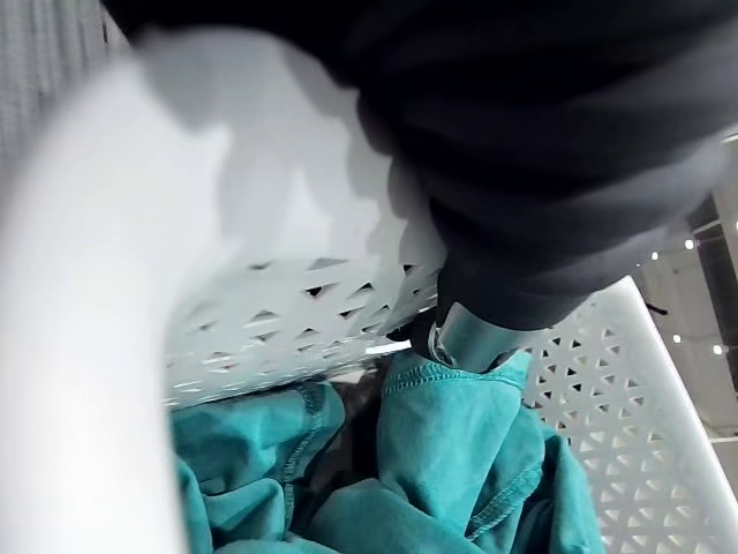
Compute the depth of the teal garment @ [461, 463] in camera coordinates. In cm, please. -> Looks like 13.2 centimetres.
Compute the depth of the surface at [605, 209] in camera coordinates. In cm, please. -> Looks like 5.2 centimetres.
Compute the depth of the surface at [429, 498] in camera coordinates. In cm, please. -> Looks like 12.4 centimetres.
